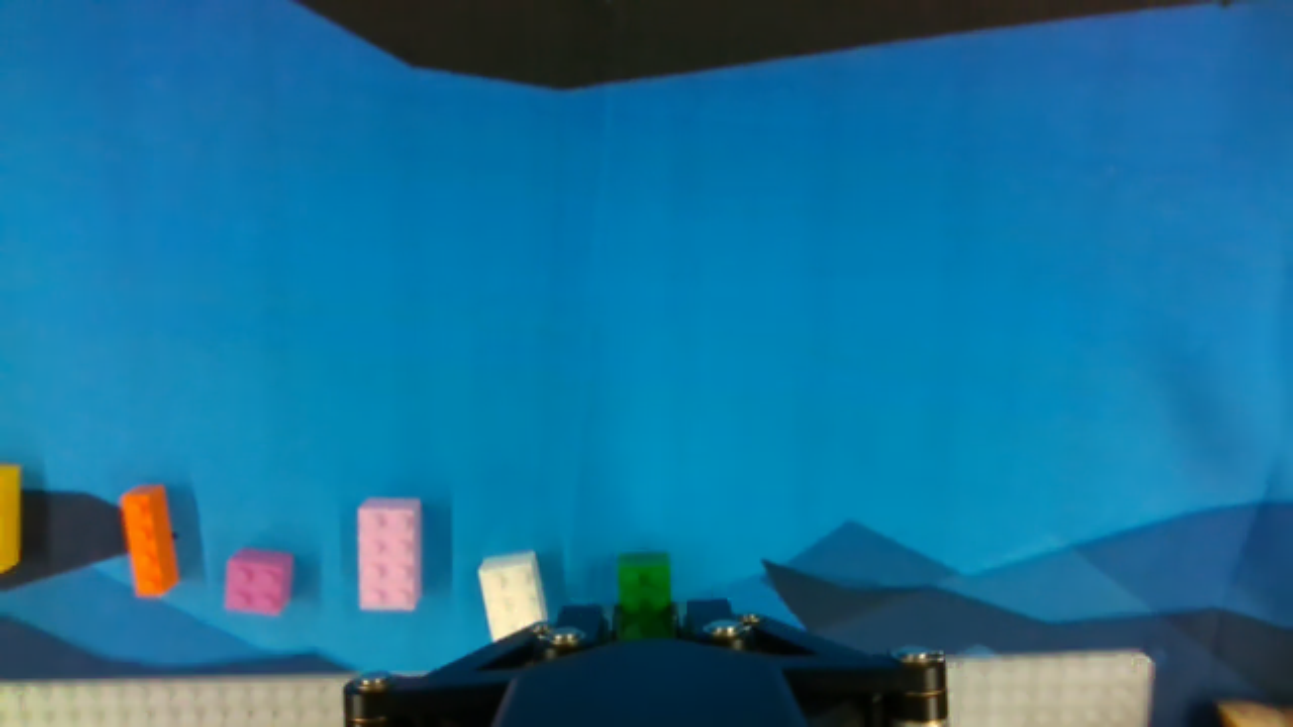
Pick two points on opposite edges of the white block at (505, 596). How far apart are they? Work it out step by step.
Real size ≈ 1.8 cm
Edges: (483, 601), (543, 588)
Size in the image = √((543 − 483)² + (601 − 588)²) = 61 px
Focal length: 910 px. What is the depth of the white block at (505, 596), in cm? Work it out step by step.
Distance = focal length × real size / size in the image = 910 × 1.8 / 61 = 26.9 cm
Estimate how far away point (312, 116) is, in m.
0.260
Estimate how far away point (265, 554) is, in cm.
28.2
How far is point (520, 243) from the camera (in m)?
0.267
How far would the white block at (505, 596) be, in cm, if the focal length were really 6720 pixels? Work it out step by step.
Distance = focal length × real size / size in the image = 6720 × 1.8 / 61 = 198.3 cm
